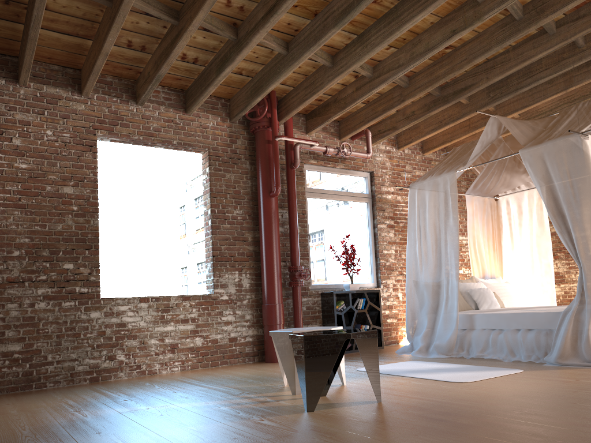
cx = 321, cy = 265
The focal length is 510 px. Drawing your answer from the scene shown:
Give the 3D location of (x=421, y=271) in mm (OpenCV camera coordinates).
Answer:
(1214, 71, 6170)

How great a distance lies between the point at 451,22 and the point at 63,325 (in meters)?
4.96

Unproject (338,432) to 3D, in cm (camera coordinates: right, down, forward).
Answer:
(10, 88, 268)

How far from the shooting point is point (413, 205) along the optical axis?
6.31 metres

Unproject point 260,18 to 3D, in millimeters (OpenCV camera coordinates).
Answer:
(-559, -2251, 4641)

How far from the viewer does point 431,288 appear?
6.05 meters

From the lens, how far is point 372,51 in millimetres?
5171

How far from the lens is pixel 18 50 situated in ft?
16.7

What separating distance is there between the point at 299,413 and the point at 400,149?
5874 mm

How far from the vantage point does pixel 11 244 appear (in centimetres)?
502

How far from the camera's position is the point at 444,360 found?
5482 millimetres

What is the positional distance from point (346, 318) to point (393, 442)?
4.68m

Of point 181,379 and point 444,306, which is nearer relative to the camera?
point 181,379

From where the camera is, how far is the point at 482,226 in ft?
23.8

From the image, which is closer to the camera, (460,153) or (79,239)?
(79,239)

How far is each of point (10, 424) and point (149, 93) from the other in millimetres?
3699

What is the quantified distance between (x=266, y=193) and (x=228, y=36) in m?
1.98

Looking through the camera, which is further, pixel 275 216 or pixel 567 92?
pixel 567 92

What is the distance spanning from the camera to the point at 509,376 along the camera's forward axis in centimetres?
417

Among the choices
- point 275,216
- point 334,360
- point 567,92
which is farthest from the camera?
point 567,92

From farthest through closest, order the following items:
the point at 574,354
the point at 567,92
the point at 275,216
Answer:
the point at 567,92 > the point at 275,216 > the point at 574,354

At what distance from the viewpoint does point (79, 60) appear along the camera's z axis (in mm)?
5357

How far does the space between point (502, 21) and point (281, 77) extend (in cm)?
236
